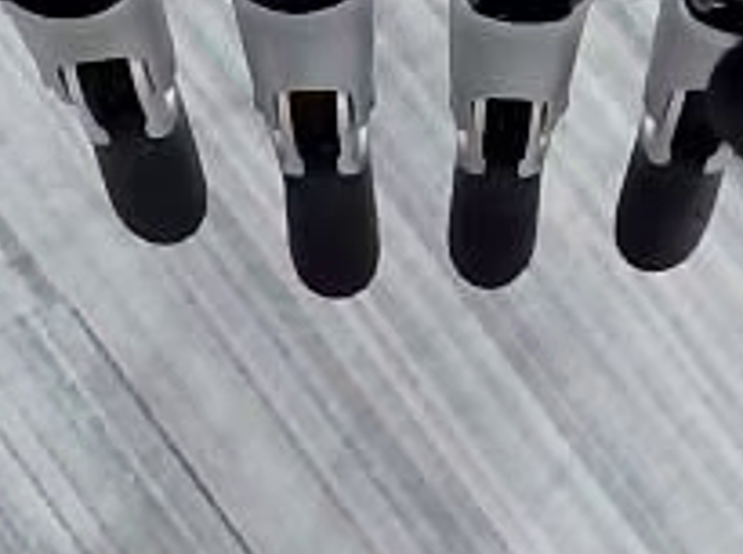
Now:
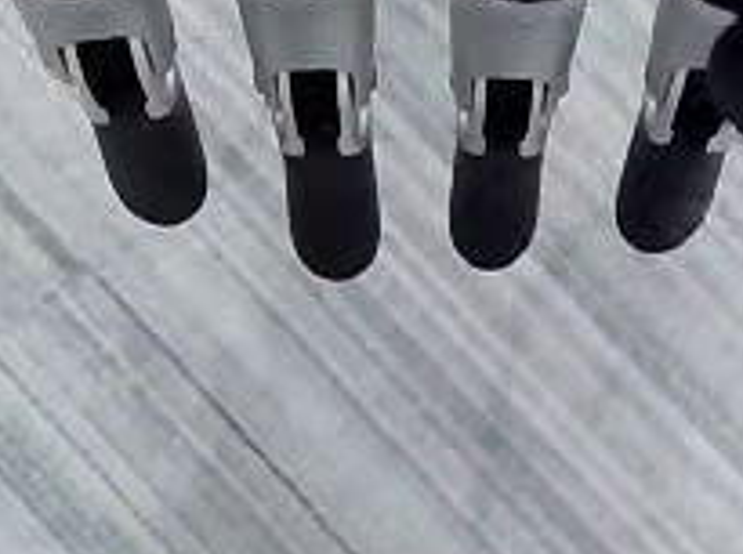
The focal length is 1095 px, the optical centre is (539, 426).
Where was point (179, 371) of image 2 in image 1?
[141, 410]
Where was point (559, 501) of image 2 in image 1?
out of view
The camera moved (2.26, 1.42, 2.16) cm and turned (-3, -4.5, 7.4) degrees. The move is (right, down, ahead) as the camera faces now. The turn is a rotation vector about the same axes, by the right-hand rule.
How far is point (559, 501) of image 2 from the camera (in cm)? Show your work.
Same point in image 1: out of view, so can't triangulate
Estimated depth ≈ 61.5 cm
